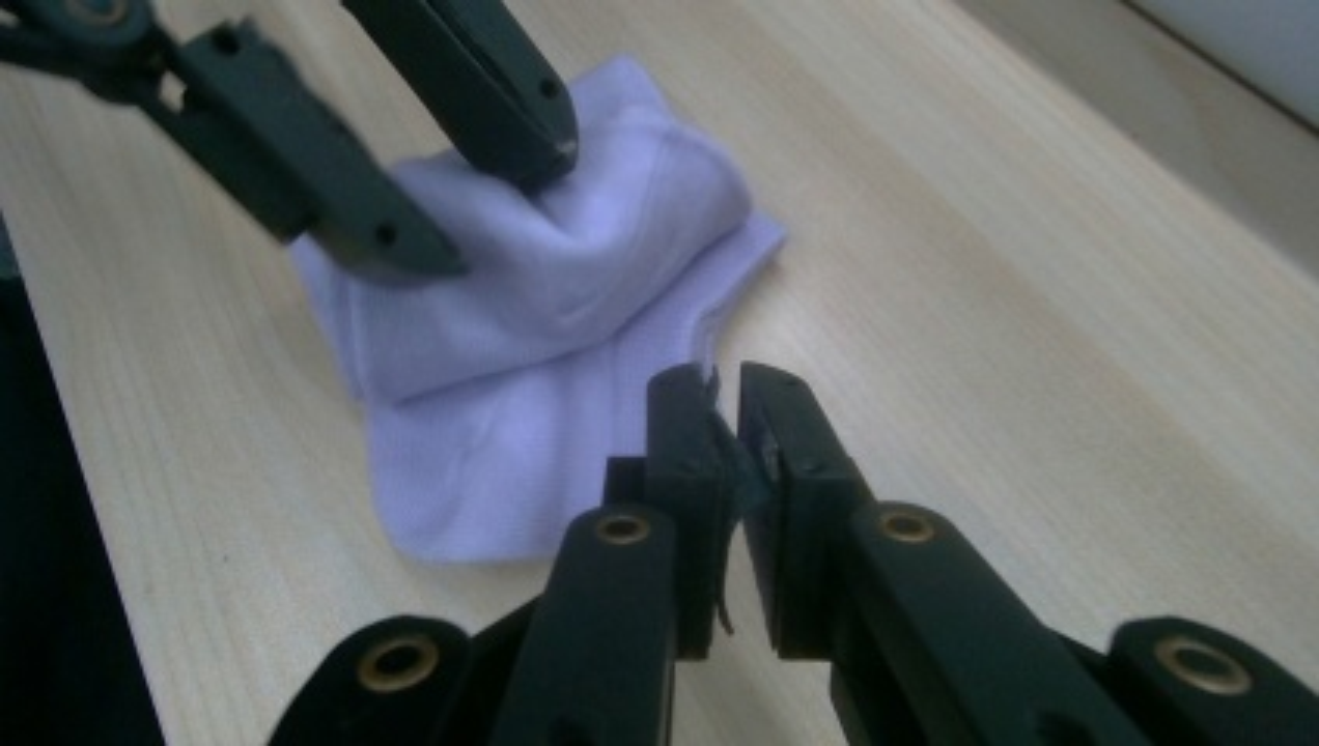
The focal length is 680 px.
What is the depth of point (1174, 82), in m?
0.16
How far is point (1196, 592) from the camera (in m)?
0.12
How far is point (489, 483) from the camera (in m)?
0.11
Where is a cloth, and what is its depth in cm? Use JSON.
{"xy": [502, 359], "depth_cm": 12.5}
